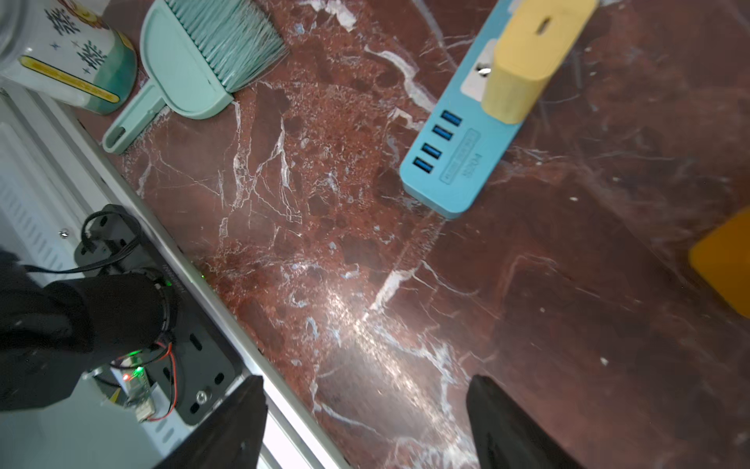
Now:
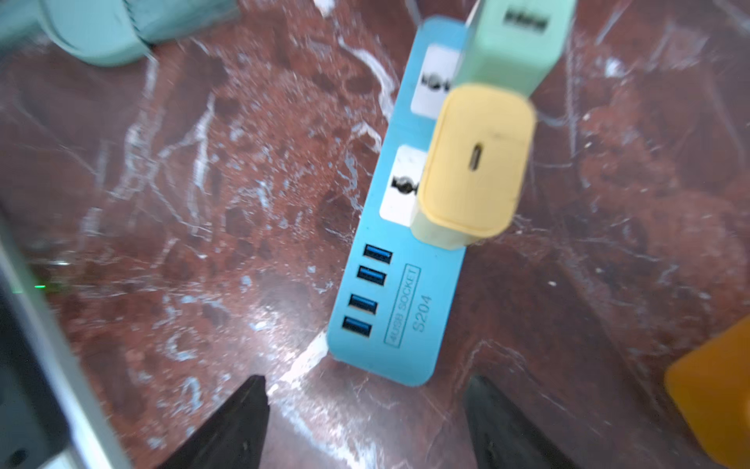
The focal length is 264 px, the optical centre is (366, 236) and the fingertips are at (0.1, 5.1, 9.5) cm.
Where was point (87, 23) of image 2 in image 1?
[191, 92]
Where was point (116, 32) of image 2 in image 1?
[211, 92]
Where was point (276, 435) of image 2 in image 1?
[374, 347]
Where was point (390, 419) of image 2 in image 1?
[454, 324]
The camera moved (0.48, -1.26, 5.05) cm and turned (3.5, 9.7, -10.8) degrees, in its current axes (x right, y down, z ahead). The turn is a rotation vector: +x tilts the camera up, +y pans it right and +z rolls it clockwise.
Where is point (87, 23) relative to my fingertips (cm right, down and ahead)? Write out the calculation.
Same point in image 1: (191, 92)
Lens distortion: small
Corrected for the turn = (191, 92) rotated by (-3.5, -9.7, 10.8) degrees = (160, 59)
Disparity in x = 160 - 87 = 73 px
Pixels from centre = 160 - 366 = -206 px
Depth = (focal length × move right - pixels from centre × move ahead) / disparity = (264 × 0.48 - (-206) × 5.05) / 73 = (126.72 - (-1040.3)) / 73 = 1167.02 / 73 = 16.0 cm
Right of the camera ≈ -17.0 cm
Down from the camera ≈ -12.1 cm
Offset = (right, down, depth) - fingertips = (-17.0, -12.1, 16.0) - (0.1, 5.1, 9.5) = (-17.1, -17.2, 6.5) cm
Is that point where the fingertips would close? no
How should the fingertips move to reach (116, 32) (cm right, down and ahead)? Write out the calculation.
Same point in image 1: (211, 92)
Lens distortion: small
Corrected for the turn = (211, 92) rotated by (-3.5, -9.7, 10.8) degrees = (184, 65)
Disparity in x = 184 - 116 = 68 px
Pixels from centre = 184 - 366 = -182 px
Depth = (focal length × move right - pixels from centre × move ahead) / disparity = (264 × 0.48 - (-182) × 5.05) / 68 = (126.72 - (-919.1)) / 68 = 1045.82 / 68 = 15.4 cm
Right of the camera ≈ -14.6 cm
Down from the camera ≈ -11.1 cm
Offset = (right, down, depth) - fingertips = (-14.6, -11.1, 15.4) - (0.1, 5.1, 9.5) = (-14.7, -16.2, 5.9) cm
Is that point where the fingertips would close? no
